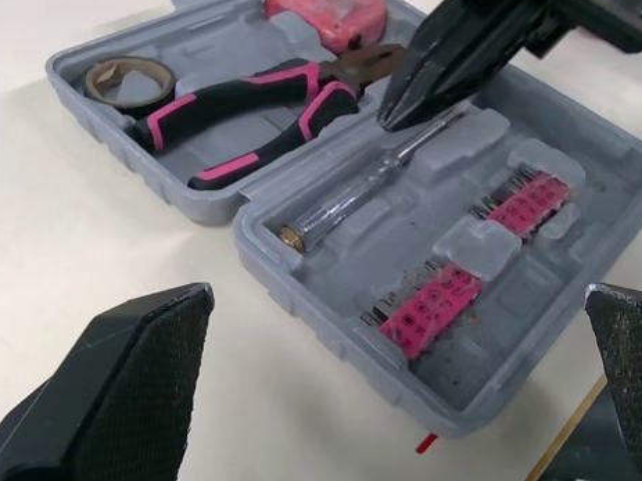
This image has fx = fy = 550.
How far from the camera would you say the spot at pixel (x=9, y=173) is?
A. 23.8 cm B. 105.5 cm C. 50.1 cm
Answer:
A
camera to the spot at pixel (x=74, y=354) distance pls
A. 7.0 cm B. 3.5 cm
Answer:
A
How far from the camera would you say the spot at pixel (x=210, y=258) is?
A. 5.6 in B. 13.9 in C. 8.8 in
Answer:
C
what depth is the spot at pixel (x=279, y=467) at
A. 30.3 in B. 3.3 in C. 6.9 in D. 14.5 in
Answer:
C
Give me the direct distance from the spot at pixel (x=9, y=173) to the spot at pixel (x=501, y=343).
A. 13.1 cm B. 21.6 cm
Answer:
B
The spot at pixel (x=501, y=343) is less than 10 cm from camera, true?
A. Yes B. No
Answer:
B
